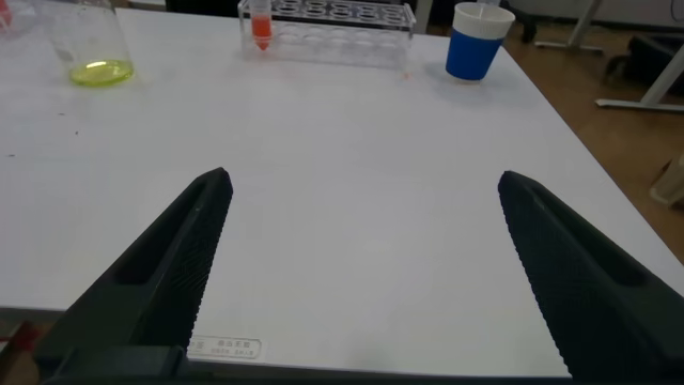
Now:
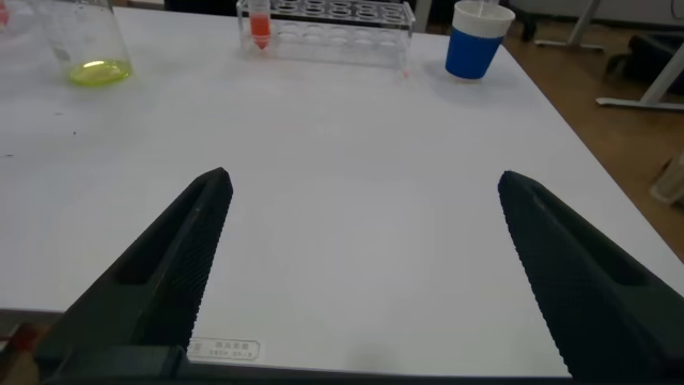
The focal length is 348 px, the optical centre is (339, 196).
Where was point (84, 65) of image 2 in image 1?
[87, 66]
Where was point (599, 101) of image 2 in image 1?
[598, 102]
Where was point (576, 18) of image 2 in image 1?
[576, 20]
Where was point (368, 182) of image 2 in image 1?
[368, 182]
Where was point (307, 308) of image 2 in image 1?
[308, 307]
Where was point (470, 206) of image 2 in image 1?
[470, 207]
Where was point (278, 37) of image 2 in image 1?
[279, 39]
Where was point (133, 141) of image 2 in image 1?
[134, 141]
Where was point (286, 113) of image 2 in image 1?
[287, 114]
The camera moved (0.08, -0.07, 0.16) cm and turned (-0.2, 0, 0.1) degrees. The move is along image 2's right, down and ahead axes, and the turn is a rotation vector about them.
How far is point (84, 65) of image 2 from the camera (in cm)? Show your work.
Same point in image 1: (87, 66)
Lens distortion: small
With the camera's turn undone = (87, 66) rotated by (0.2, 0, -0.1) degrees = (86, 65)
Shift in x = 86 − 84 = 2 px, too small to triangulate
Depth ≈ 39.4 cm
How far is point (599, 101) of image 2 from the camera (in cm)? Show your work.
Same point in image 1: (598, 102)
Lens distortion: small
With the camera's turn undone = (598, 102) rotated by (0.2, 0, -0.1) degrees = (598, 100)
Shift in x = 598 − 599 = -1 px, too small to triangulate
Depth ≈ 201.5 cm
